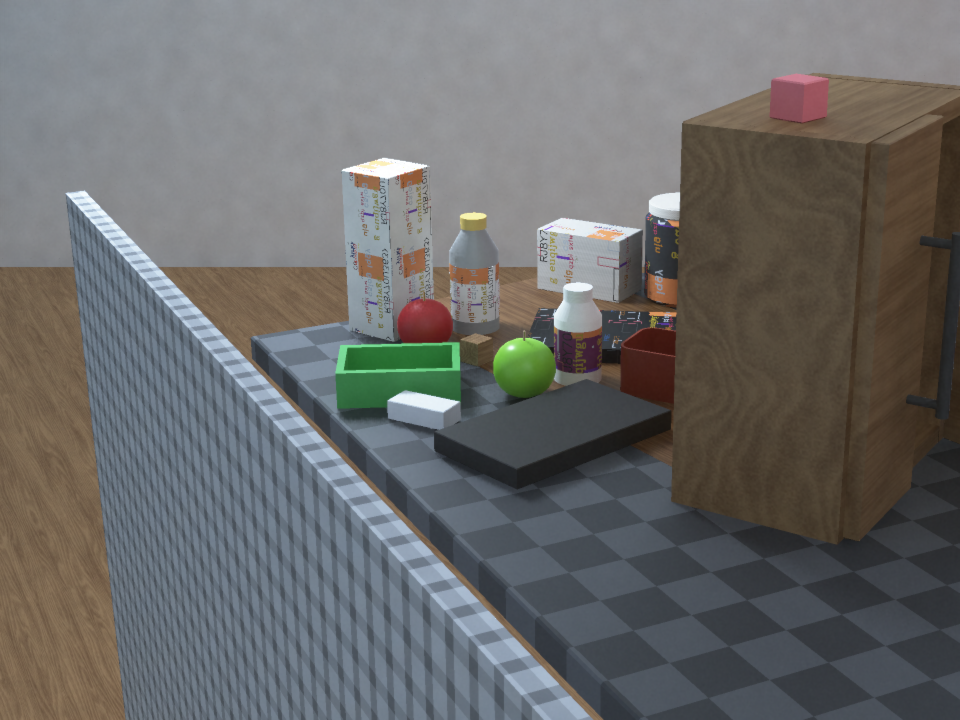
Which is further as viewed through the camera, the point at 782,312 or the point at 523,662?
the point at 782,312

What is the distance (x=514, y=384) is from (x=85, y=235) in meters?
0.464

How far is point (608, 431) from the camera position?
143.4 centimetres

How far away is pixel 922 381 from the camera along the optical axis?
1439 millimetres

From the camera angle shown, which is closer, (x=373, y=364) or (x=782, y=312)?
(x=782, y=312)

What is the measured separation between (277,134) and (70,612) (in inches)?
95.55

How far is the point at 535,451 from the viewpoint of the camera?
1394 millimetres

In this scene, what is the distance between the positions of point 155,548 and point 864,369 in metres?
0.706

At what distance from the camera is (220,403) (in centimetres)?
115.7

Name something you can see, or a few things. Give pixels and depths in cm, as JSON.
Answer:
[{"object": "tray", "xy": [398, 374], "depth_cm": 154.4}, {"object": "bottle", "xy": [578, 336], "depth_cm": 158.0}]

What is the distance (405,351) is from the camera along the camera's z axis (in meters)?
1.616

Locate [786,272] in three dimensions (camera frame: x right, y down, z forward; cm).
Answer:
(24.2, -6.9, 121.0)

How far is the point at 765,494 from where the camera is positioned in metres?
1.282

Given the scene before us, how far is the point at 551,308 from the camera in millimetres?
1792

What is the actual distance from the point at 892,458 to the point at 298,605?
0.536 meters

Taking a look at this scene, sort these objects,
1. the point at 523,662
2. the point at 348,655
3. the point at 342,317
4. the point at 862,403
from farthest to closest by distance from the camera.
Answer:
the point at 342,317 → the point at 862,403 → the point at 348,655 → the point at 523,662

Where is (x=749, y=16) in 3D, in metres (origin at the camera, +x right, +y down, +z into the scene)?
(0.865, -1.102, 4.925)

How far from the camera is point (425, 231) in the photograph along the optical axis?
174.2 cm
